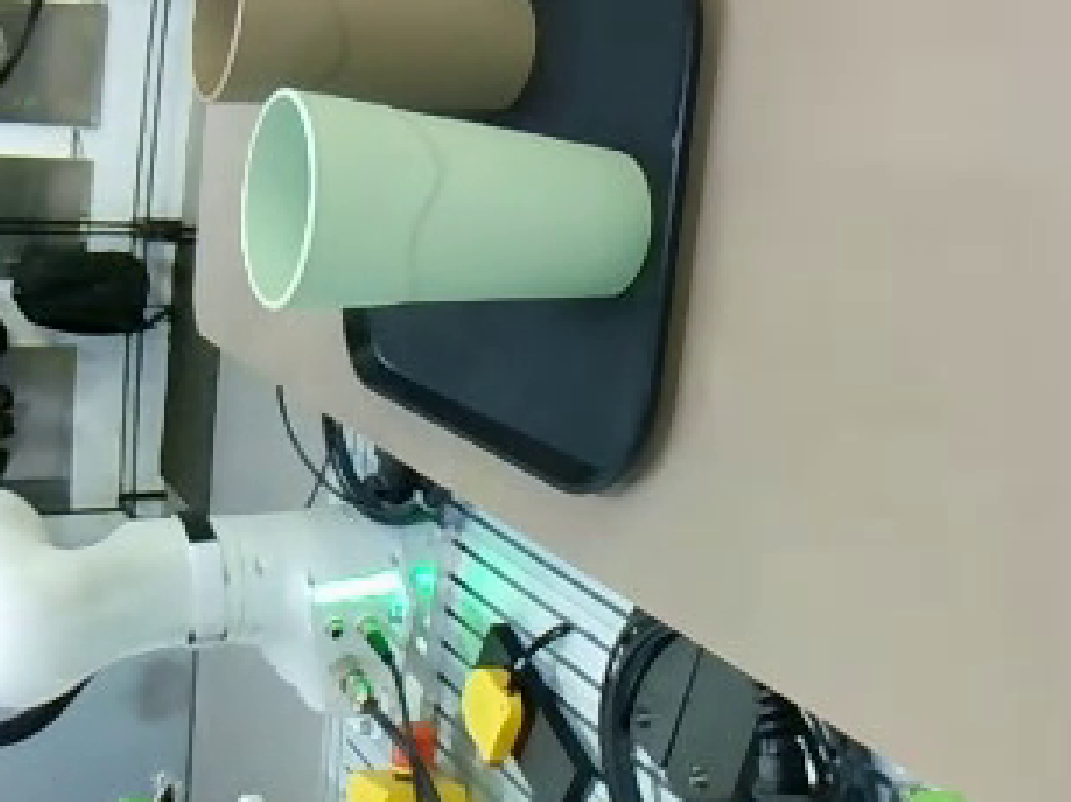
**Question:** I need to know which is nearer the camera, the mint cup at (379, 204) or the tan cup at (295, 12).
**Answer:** Looking at the mint cup at (379, 204) and the tan cup at (295, 12), the camera sits closer to the mint cup.

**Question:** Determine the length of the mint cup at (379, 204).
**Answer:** From one end to the other, the mint cup at (379, 204) is roughly 17.3cm.

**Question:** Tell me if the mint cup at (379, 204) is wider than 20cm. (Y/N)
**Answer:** N

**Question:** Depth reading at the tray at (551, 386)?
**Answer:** The range from the camera to the tray at (551, 386) is 61.1cm.

